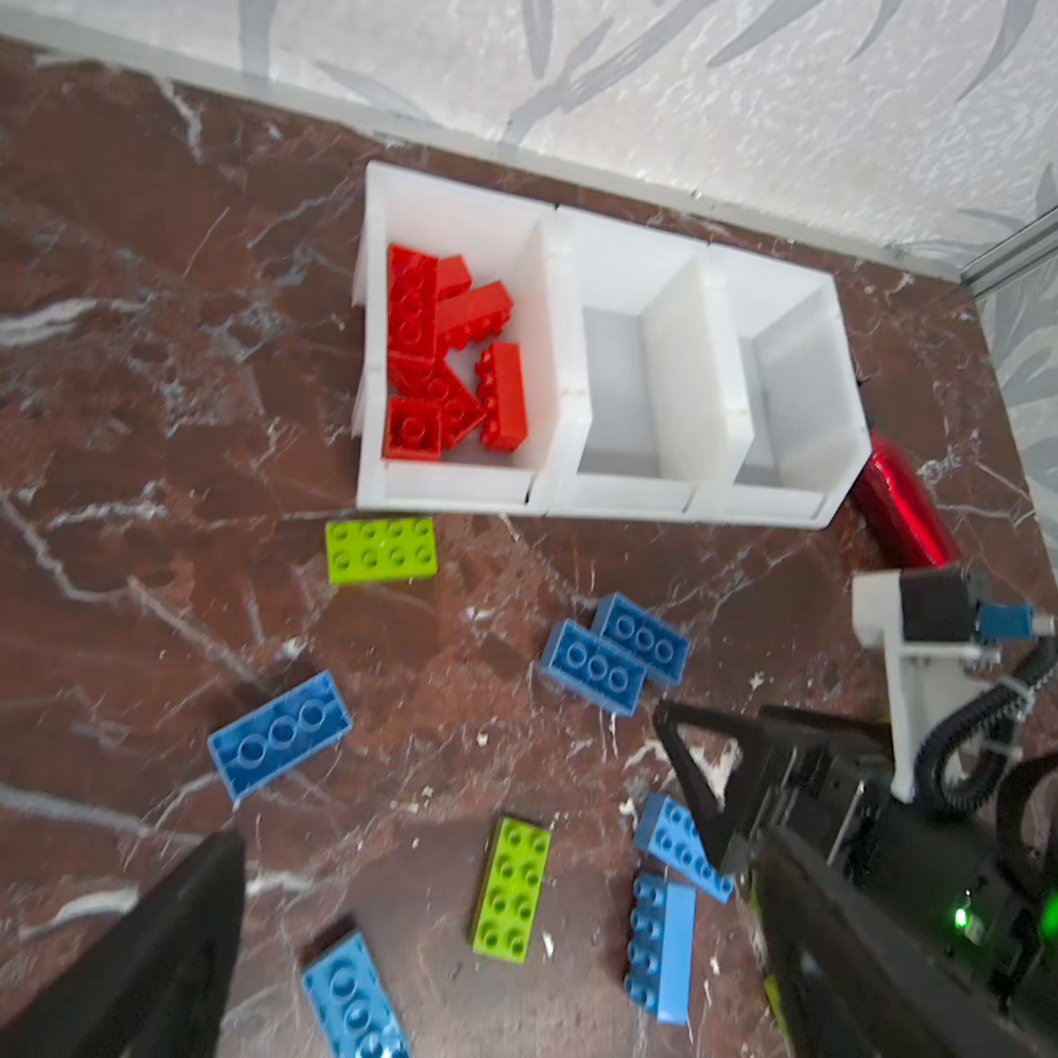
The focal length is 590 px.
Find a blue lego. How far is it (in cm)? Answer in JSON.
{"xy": [583, 659], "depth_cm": 37.6}
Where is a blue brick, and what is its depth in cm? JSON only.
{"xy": [277, 736], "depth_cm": 31.2}
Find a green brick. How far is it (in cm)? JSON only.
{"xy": [517, 843], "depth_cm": 34.3}
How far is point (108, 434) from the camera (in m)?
0.334
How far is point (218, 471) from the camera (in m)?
0.349
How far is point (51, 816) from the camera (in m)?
0.283
